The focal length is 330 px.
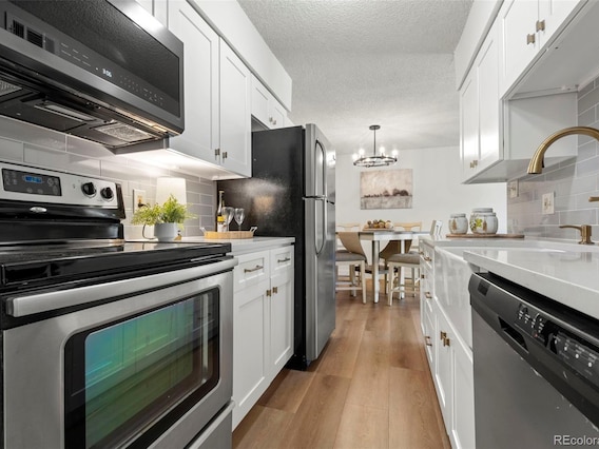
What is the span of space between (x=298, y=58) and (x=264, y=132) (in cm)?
102

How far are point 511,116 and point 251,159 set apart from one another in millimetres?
1574

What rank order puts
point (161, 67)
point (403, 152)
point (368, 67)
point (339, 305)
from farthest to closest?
point (403, 152), point (339, 305), point (368, 67), point (161, 67)

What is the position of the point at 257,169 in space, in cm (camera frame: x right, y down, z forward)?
(-30, -40, 236)

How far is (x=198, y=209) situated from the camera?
2.25m

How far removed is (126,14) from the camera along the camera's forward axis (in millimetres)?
1153

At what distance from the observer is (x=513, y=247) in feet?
5.20

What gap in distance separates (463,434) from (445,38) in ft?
8.98

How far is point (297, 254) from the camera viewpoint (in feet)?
7.37

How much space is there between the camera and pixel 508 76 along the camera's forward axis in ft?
5.45

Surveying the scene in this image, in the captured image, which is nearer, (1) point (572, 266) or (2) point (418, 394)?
(1) point (572, 266)

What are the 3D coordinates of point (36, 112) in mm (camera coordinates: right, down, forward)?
(-889, -379, 1076)

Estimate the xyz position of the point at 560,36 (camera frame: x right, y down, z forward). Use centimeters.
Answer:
(91, -66, 121)

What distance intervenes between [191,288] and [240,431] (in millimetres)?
917

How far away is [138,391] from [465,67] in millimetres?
2817

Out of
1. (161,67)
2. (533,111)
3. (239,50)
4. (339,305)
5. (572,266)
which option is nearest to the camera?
(572,266)

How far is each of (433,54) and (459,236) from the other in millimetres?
1706

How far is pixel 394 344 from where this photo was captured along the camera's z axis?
278 cm

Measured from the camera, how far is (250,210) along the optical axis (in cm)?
235

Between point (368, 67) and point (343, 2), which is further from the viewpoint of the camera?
point (368, 67)

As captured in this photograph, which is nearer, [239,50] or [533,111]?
[533,111]

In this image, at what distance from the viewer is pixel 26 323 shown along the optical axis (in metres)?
0.59

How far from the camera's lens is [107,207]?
136cm
